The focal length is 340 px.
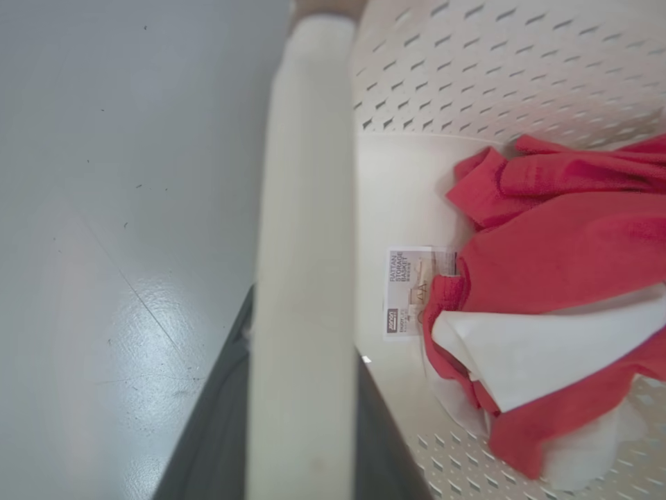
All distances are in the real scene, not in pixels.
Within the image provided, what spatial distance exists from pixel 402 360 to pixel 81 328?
0.189m

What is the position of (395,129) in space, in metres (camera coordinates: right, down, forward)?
(0.034, -0.067, 0.191)

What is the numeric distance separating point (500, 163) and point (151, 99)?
0.201 metres

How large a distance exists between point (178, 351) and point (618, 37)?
24.8 cm

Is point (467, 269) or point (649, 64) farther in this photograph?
point (467, 269)

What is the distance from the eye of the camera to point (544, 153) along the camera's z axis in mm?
199

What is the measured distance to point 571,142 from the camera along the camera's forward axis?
20.8 centimetres

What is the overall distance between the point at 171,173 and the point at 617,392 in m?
0.256

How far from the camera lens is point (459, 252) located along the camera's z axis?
0.215m

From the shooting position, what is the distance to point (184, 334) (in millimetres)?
190

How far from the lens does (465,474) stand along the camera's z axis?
196 millimetres

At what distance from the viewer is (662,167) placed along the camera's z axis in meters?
0.168

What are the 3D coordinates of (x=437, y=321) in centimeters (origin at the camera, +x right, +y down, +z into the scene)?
(5.6, 3.9, 19.1)

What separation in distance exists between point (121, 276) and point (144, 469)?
0.119 meters

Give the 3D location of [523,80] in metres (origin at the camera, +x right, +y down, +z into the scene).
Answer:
(0.083, -0.074, 0.153)

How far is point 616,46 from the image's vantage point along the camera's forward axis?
0.131m

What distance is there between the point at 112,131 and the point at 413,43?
158 millimetres

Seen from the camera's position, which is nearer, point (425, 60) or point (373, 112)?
point (425, 60)

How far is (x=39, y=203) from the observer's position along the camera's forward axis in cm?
16.0

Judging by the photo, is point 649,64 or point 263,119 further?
point 263,119

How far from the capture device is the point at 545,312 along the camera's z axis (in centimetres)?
17.0
